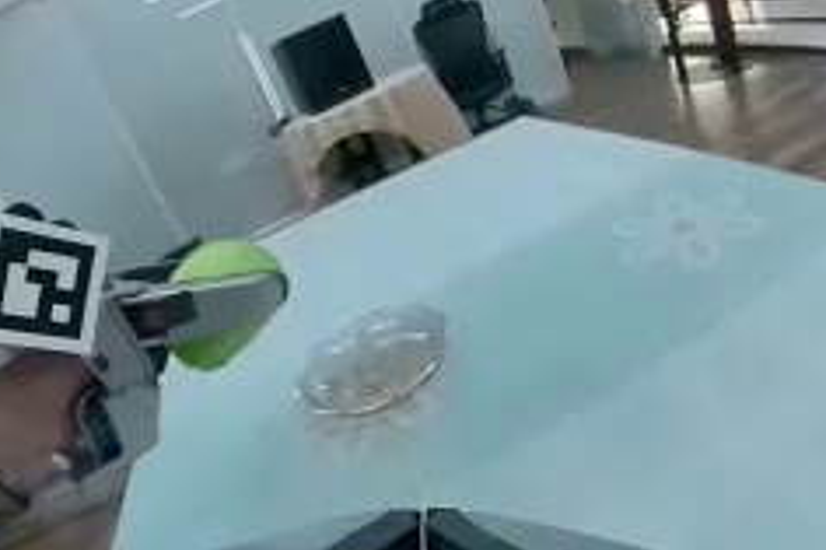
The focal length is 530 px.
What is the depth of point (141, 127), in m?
3.41
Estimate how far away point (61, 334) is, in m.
0.24
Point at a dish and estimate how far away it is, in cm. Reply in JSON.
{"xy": [372, 366], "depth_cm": 51.2}
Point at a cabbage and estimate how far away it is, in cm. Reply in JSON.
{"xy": [222, 345], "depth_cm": 33.1}
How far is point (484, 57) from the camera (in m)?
3.60
